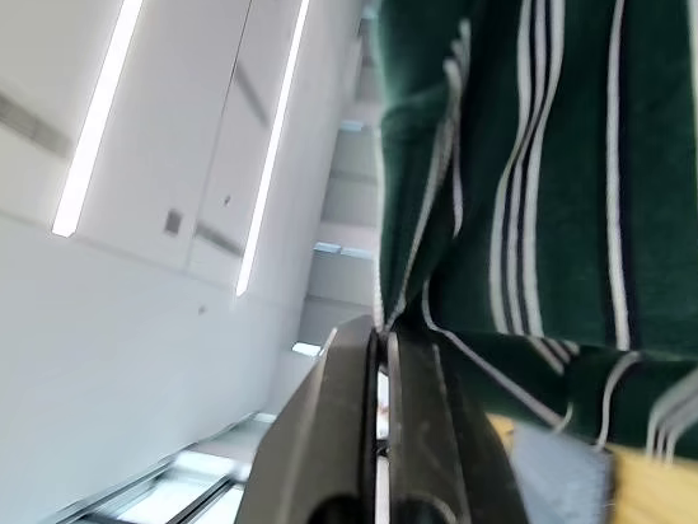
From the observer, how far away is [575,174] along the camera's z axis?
9.7 centimetres

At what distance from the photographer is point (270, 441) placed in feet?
0.199

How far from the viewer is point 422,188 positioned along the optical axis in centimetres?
8.4

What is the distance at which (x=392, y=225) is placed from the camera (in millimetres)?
83

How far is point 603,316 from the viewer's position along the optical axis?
96 mm

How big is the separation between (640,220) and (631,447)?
78 millimetres

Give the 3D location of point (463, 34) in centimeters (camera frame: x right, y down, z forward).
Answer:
(2.7, -5.2, 9.1)

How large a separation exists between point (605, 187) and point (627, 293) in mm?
27

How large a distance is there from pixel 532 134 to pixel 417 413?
80 mm

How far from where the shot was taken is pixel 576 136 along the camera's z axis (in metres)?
0.100

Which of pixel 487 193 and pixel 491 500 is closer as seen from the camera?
pixel 491 500

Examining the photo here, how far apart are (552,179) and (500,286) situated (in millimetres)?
30

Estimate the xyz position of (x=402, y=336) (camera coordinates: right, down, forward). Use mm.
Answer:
(11, 16, 79)

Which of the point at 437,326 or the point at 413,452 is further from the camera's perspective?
the point at 437,326

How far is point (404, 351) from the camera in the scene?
7.5 centimetres

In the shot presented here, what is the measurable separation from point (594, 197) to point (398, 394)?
74 millimetres

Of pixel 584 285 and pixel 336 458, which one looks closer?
pixel 336 458

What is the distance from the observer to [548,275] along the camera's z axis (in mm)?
99

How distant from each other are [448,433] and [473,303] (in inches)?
1.95

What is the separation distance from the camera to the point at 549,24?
9.9 cm

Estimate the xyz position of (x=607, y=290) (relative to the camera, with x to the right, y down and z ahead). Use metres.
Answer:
(0.066, 0.007, 0.095)
